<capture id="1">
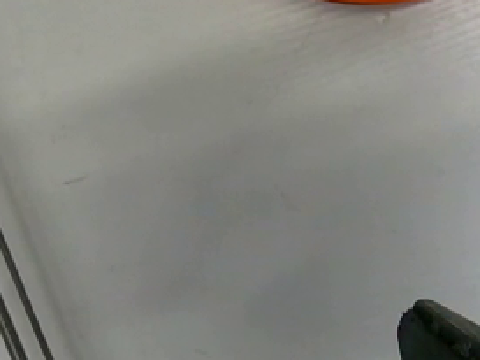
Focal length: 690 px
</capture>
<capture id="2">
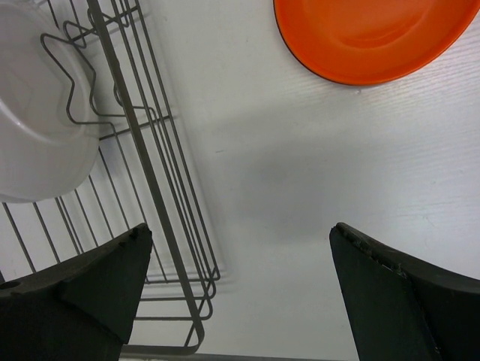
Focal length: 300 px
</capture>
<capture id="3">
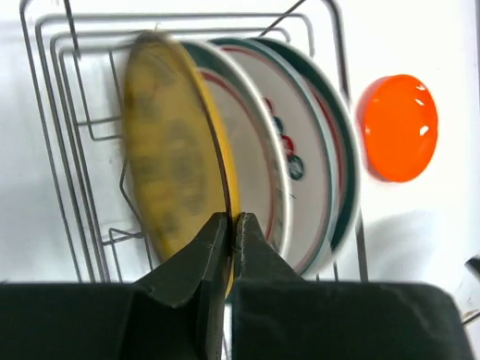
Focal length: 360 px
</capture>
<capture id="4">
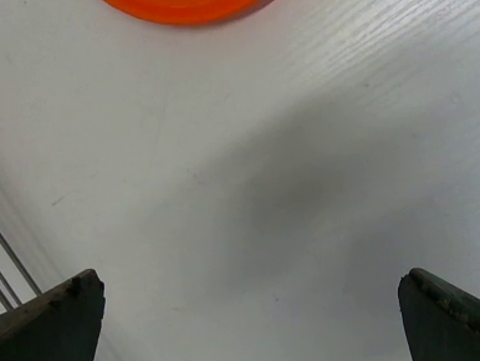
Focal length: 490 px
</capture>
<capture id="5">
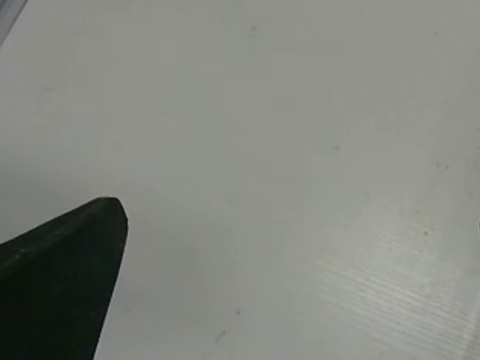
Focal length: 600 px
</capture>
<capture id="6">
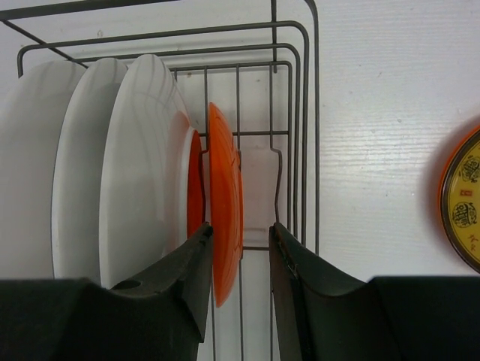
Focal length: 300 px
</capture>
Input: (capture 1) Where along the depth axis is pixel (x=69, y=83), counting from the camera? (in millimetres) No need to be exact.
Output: 296 millimeters
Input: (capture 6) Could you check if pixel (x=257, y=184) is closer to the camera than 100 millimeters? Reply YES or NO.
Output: NO
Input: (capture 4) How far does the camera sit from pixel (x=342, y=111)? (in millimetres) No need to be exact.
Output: 227 millimeters
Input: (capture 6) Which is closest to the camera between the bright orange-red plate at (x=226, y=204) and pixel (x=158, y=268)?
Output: pixel (x=158, y=268)
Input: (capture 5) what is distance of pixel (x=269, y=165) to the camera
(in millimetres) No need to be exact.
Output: 484 millimeters
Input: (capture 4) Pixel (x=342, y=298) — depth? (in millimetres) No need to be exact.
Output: 251 millimeters
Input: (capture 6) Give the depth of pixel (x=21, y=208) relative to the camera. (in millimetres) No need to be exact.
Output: 122 millimeters
